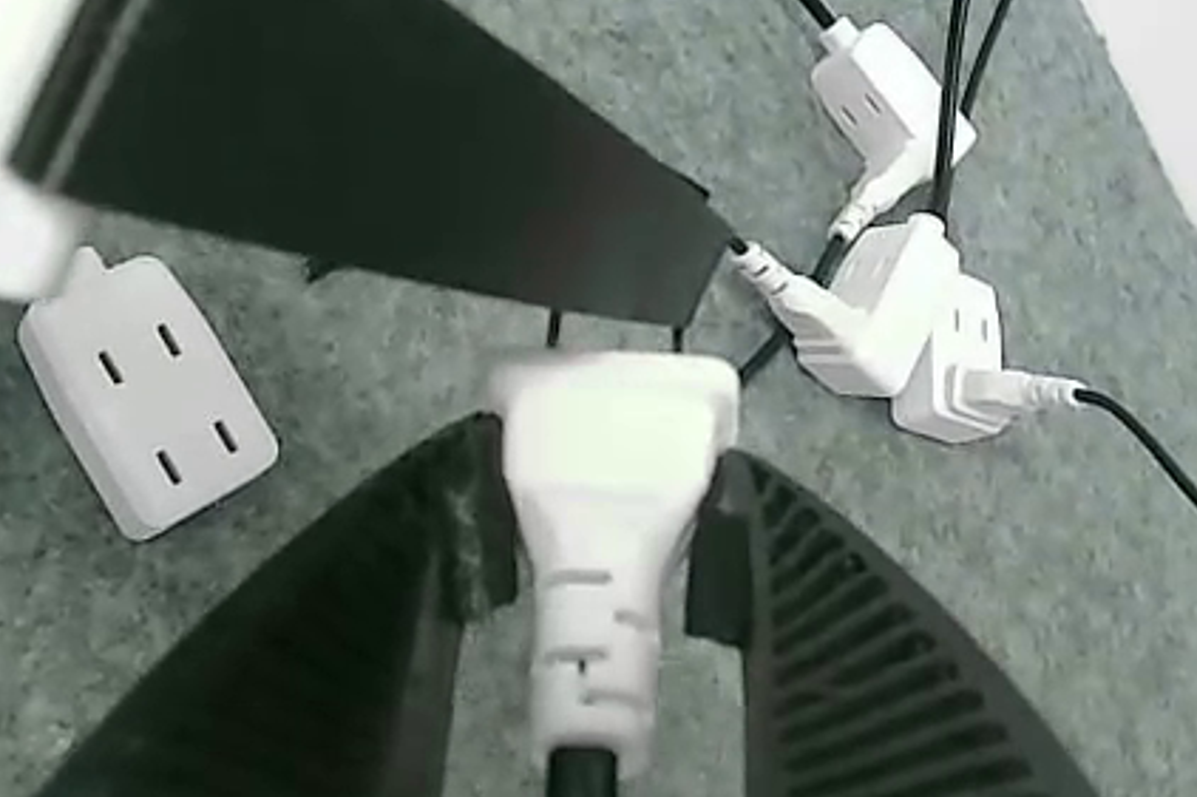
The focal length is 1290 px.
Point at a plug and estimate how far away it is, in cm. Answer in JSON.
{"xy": [605, 426], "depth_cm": 13.1}
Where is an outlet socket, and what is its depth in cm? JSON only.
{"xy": [151, 395], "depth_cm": 26.1}
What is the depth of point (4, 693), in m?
0.244
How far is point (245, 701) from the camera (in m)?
0.090
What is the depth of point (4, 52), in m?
0.070
